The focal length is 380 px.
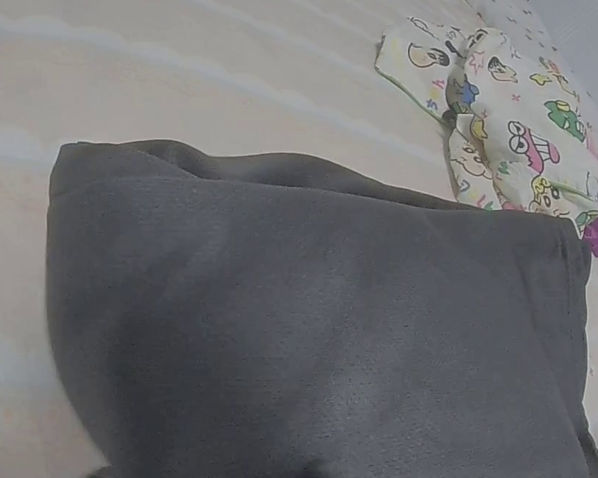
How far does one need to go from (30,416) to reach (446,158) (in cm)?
32.6

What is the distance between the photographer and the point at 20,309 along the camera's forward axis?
0.086 meters

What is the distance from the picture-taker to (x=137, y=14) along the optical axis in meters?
0.180

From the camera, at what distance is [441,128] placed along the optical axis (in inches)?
13.45

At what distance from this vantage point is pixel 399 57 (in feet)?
1.115

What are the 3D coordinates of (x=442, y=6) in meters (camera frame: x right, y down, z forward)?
(0.338, -0.523, 0.787)

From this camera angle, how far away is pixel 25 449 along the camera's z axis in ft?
0.230

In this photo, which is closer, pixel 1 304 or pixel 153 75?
pixel 1 304

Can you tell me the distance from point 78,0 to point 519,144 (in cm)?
30.7

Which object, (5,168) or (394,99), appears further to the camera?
(394,99)

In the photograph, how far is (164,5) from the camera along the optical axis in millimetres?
198

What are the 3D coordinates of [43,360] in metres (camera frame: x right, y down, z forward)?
(-0.069, 0.032, 0.084)

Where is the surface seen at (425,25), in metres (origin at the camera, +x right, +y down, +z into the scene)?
(0.149, -0.243, 0.405)

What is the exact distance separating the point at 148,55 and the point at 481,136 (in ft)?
0.833

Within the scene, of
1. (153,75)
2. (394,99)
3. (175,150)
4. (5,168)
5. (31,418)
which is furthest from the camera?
(394,99)

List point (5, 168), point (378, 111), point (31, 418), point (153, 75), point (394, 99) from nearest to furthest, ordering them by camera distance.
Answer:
point (31, 418) < point (5, 168) < point (153, 75) < point (378, 111) < point (394, 99)

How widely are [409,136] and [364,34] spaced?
142 millimetres

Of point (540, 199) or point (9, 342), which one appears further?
point (540, 199)

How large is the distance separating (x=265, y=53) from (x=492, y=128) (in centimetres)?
18.5

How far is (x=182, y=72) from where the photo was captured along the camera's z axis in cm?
17.6

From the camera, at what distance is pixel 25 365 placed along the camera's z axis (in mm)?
80

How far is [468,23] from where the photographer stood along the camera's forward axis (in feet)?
2.846

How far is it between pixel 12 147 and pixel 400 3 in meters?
0.611
